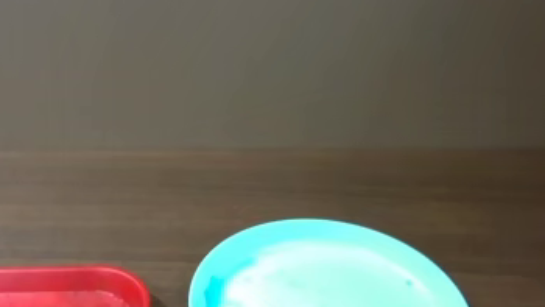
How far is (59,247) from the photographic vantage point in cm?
42.6

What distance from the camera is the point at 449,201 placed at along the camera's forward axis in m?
0.514

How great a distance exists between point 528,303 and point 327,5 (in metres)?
0.335

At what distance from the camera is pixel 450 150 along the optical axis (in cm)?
62.4

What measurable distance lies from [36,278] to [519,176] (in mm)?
491

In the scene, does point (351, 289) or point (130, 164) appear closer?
point (351, 289)

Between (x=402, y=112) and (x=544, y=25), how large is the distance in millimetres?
169

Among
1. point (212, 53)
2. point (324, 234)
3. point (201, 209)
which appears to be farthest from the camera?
point (212, 53)

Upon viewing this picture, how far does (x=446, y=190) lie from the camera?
53.7 cm

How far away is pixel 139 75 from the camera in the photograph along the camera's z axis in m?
0.567

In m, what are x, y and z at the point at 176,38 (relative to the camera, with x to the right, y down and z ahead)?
(-0.106, -0.127, 0.549)

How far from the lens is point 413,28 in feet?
1.829

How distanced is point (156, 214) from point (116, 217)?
0.127 feet

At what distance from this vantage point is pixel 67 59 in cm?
55.4

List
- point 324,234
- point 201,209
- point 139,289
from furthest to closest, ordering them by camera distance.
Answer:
point 201,209, point 324,234, point 139,289

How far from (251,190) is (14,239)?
9.13 inches

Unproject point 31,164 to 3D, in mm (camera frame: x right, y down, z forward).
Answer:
(-282, 13, 568)

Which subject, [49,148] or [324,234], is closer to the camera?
[324,234]

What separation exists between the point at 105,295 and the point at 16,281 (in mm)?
70

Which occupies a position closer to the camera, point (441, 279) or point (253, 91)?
point (441, 279)

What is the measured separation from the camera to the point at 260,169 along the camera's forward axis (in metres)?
0.572

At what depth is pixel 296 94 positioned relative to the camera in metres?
0.584

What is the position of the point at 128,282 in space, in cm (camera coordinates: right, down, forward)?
(-10.7, 9.6, 36.7)
